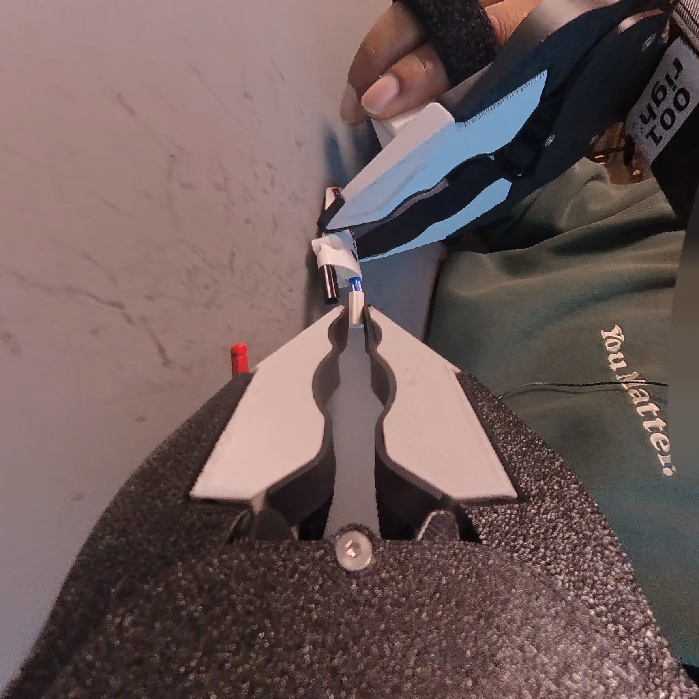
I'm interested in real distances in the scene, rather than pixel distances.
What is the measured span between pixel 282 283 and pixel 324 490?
0.292 ft

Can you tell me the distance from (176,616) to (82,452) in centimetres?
5.1

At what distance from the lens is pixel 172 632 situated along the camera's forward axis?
4.5cm

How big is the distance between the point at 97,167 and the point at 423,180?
10.9 centimetres

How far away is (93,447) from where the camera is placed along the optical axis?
0.080m

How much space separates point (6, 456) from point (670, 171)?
0.246 m

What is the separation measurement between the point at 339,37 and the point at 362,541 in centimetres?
21.9

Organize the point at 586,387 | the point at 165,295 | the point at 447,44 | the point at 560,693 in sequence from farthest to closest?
the point at 586,387 → the point at 447,44 → the point at 165,295 → the point at 560,693

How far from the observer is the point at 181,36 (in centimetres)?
9.3

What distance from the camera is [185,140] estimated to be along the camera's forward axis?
0.096 metres

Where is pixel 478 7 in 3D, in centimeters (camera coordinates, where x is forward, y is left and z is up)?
(11.5, -4.7, 12.4)

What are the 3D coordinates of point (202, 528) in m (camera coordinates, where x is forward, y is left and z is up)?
(0.060, 0.026, -0.032)

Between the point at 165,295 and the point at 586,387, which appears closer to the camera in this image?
the point at 165,295

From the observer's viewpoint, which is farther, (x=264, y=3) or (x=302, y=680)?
(x=264, y=3)

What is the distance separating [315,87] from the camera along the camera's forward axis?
14.9 centimetres

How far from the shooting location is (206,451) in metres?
0.075

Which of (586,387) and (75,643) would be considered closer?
(75,643)

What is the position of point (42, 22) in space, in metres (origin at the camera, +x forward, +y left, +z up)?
(0.068, 0.062, 0.066)

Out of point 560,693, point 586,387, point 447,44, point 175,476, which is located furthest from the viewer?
point 586,387

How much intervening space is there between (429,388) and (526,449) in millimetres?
27

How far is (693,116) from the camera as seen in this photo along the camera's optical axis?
0.410ft

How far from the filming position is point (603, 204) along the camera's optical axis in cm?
32.3

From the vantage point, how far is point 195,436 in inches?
3.06
